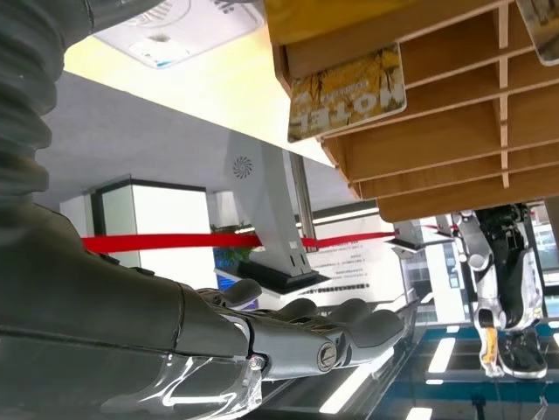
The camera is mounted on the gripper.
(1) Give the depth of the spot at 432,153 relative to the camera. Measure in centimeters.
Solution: Approximately 25.0 cm.
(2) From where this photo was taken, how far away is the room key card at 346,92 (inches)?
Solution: It's 6.9 in away.
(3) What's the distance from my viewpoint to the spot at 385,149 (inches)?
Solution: 10.4 in from the camera.
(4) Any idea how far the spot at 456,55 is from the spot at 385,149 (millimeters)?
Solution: I get 87 mm.
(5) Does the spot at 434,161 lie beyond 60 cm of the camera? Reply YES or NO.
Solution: NO
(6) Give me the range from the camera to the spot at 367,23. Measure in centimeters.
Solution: The depth is 18.1 cm.
